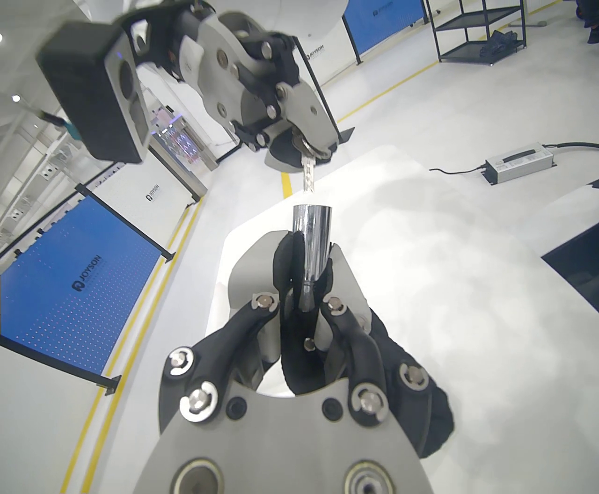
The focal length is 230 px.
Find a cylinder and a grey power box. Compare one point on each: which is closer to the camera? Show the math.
Cylinder: at (310, 220), depth: about 10.7 cm
Grey power box: at (527, 160), depth: about 96.1 cm
Comparison: 10.7 < 96.1
Closer: cylinder
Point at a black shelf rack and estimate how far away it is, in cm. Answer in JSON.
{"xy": [469, 52], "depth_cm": 200.2}
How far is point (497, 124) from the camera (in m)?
1.311
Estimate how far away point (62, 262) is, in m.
1.723
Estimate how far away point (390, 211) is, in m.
0.458
